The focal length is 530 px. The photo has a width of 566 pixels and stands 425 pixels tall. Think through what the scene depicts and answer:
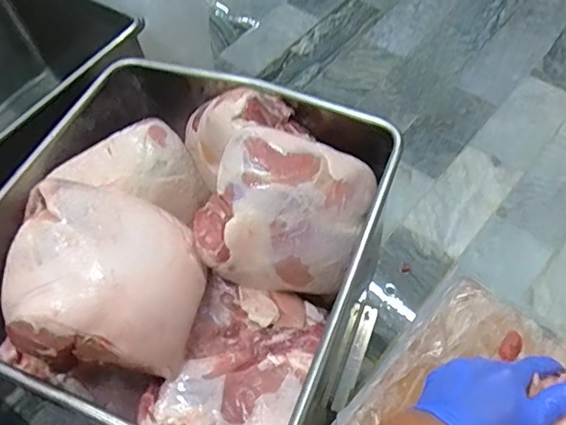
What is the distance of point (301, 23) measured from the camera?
6.252ft

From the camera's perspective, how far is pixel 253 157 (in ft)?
2.684

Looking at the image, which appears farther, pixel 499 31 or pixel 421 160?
pixel 499 31

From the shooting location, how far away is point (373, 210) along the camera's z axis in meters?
0.865

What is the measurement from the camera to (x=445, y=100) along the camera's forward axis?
1758mm

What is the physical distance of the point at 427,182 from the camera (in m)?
1.626

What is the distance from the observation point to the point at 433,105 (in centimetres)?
175.9

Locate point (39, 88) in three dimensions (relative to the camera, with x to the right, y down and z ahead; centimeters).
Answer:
(-71.4, -36.5, 154.8)

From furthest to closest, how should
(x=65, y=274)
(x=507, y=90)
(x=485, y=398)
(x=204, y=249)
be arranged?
(x=507, y=90)
(x=204, y=249)
(x=65, y=274)
(x=485, y=398)

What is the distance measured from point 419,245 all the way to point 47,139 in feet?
3.371

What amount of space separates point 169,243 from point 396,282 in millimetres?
848

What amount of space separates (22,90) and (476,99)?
1414mm

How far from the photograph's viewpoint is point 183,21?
142.7 centimetres

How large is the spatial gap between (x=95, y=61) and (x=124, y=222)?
0.447 m

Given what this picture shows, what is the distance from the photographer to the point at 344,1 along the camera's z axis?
197.1 cm

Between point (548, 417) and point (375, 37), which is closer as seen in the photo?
point (548, 417)

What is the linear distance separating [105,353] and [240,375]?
218 mm

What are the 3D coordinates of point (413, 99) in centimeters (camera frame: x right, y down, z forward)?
(44.0, -38.2, 177.7)

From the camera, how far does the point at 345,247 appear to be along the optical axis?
0.860 metres

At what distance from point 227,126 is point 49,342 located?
0.453 metres

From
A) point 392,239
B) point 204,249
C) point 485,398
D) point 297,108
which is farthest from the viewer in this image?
point 392,239

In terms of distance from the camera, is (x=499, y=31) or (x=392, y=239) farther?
(x=499, y=31)

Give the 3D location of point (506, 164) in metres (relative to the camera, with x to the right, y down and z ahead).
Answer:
(0.690, -0.148, 1.627)
